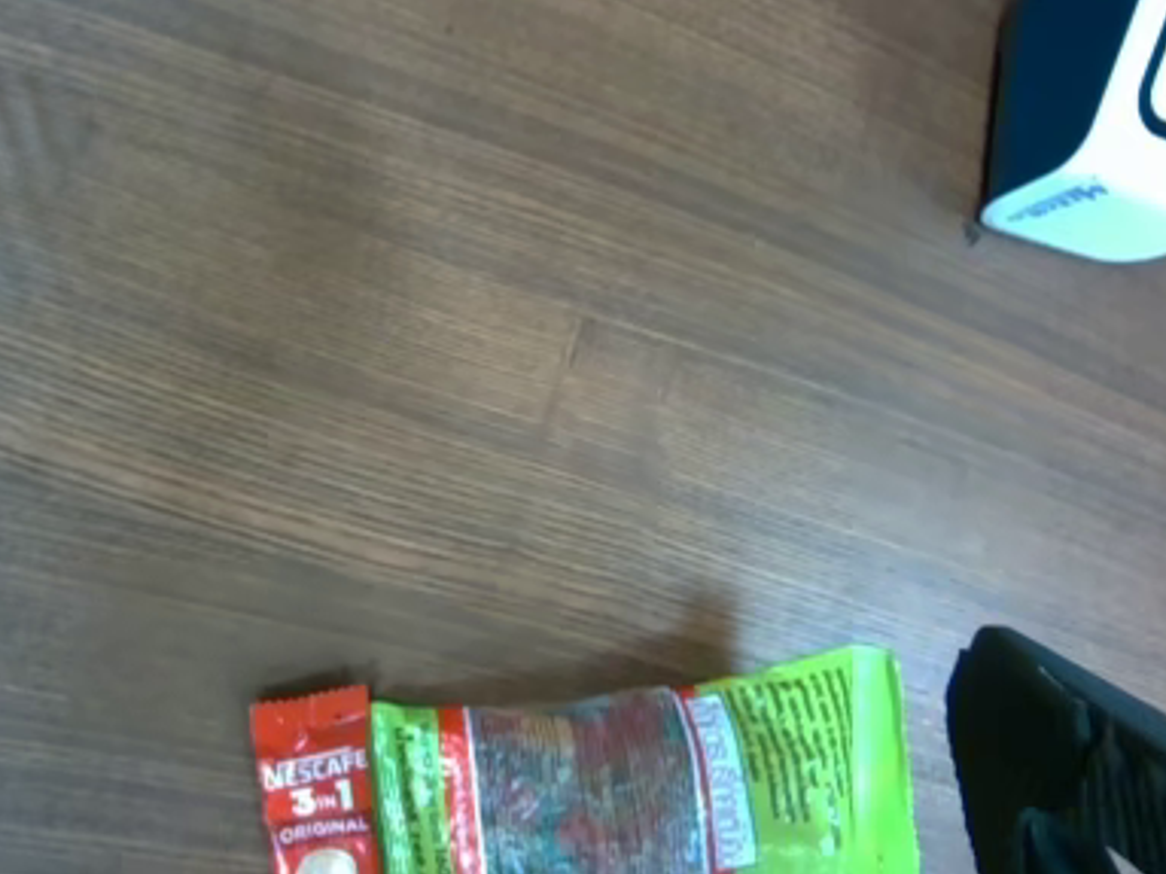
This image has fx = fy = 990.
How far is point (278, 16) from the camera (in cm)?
31.1
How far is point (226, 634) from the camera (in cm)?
28.7
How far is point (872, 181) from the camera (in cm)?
37.4
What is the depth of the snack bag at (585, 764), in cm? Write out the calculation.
Real span ≈ 16.3 cm
Edge pixels: (372, 764), (905, 764)
Span in pixels = 905 - 372 = 533 px
Distance = focal length × real span / span in pixels = 990 × 16.3 / 533 = 30.3 cm
